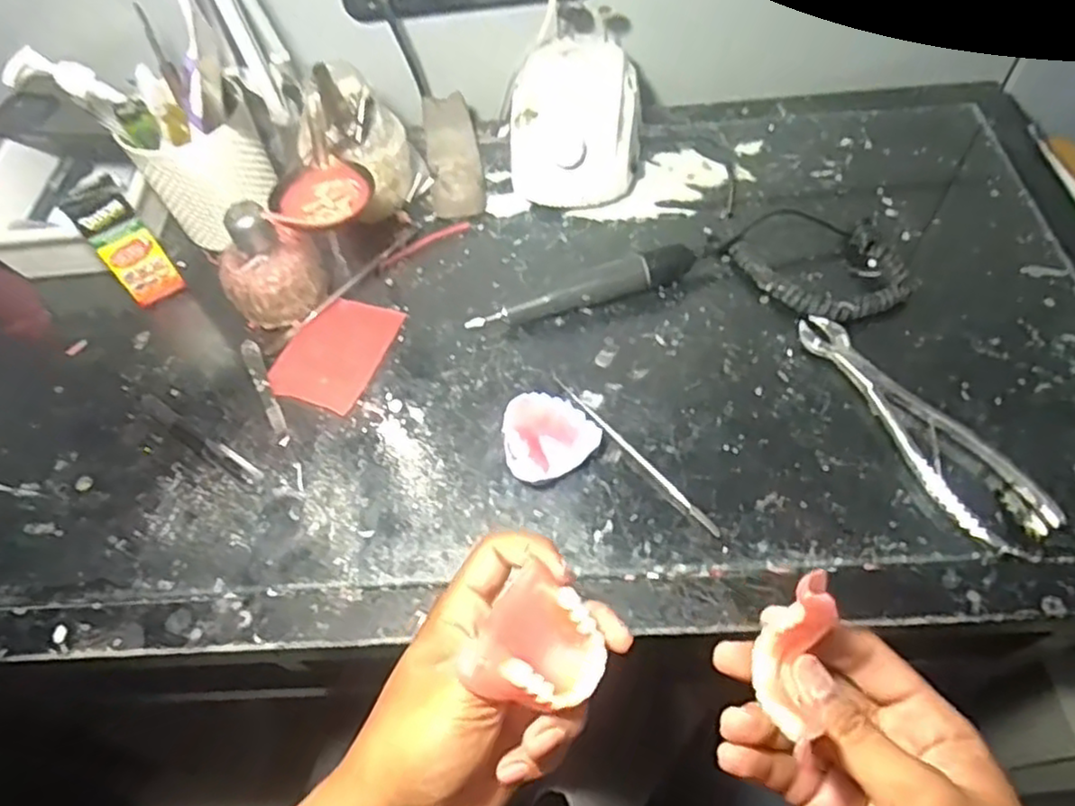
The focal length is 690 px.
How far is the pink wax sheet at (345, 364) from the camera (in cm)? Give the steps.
Edge pixels: (274, 394), (406, 315)
Real span ≈ 11.9 cm
Apparent span = √((406 - 274)² + (394 - 315)²) = 154 px
Depth = focal length × real span / apparent span = 690 × 11.9 / 154 = 53.3 cm
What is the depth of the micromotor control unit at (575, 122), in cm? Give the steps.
Edge pixels: (575, 37), (575, 208)
Real span ≈ 14.8 cm
Apparent span = 208 - 37 = 171 px
Depth = focal length × real span / apparent span = 690 × 14.8 / 171 = 59.7 cm
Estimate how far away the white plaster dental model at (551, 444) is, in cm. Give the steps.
Edge pixels: (501, 433), (603, 434)
Real span ≈ 6.8 cm
Apparent span = √((603 - 501)² + (434 - 433)²) = 102 px
Depth = focal length × real span / apparent span = 690 × 6.8 / 102 = 46.0 cm
